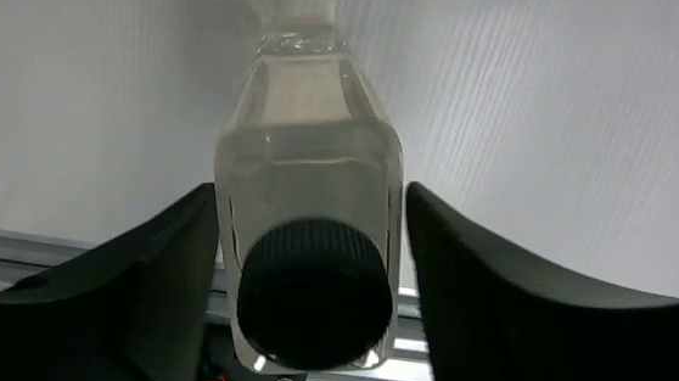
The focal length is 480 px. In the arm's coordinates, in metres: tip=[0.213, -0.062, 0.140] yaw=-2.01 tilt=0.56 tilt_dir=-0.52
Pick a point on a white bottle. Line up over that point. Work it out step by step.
White bottle: pixel (309, 190)
Where the gripper would land: (309, 194)
Offset right in the picture ≈ -0.001 m
Offset up in the picture ≈ 0.014 m
Picture right, in the arm's axes = (cos(yaw), sin(yaw)) = (cos(-2.01), sin(-2.01)) = (-0.425, -0.905)
Picture up, in the arm's axes = (-sin(yaw), cos(yaw)) = (0.905, -0.425)
Move = offset right · picture right + offset up · picture up = -0.001 · (-0.425, -0.905) + 0.014 · (0.905, -0.425) = (0.013, -0.005) m
Goal = tip + move = (0.213, -0.062) + (0.013, -0.005) = (0.226, -0.067) m
Length of the move = √(0.013² + (-0.005)²) = 0.014 m
Already lined up (within 0.02 m)? 0.014 < 0.02, so yes
